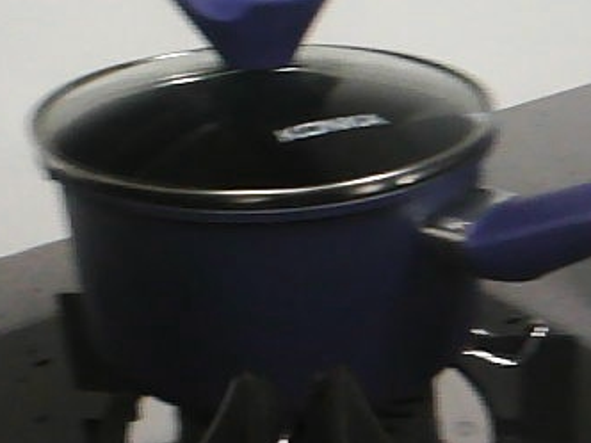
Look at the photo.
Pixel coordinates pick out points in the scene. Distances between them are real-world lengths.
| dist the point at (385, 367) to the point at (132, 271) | 9.0 cm |
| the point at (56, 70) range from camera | 54.4 cm |
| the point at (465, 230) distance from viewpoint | 27.7 cm |
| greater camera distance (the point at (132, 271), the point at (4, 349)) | The point at (4, 349) |
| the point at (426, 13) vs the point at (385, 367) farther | The point at (426, 13) |
